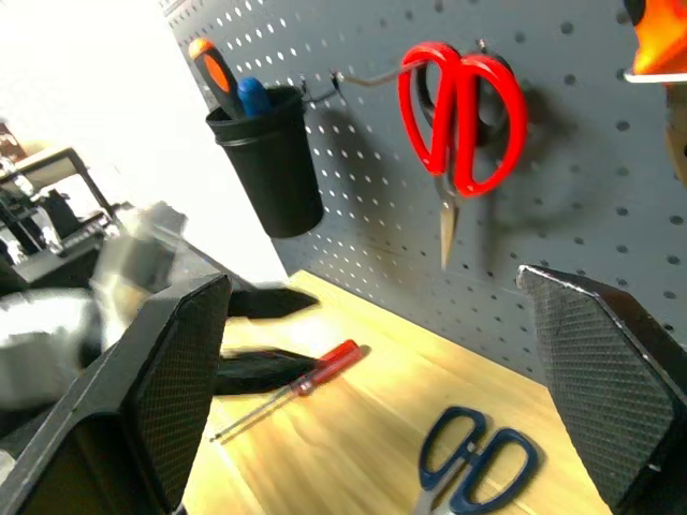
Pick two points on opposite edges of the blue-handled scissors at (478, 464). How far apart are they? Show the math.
True size: about 8.6 cm
Edges: (420, 458), (534, 470)
Size in the image = sqrt((534 - 420)^2 + (470 - 458)^2) = 115 px
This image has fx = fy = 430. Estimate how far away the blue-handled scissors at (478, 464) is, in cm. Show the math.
Distance from the camera = focal length * true size / size in the image = 430 * 8.6 / 115 = 32.2 cm
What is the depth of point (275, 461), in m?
0.398
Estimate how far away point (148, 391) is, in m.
0.062
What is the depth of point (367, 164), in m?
0.398
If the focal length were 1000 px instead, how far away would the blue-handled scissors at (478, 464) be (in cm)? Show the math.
Distance from the camera = focal length * true size / size in the image = 1000 * 8.6 / 115 = 74.8 cm
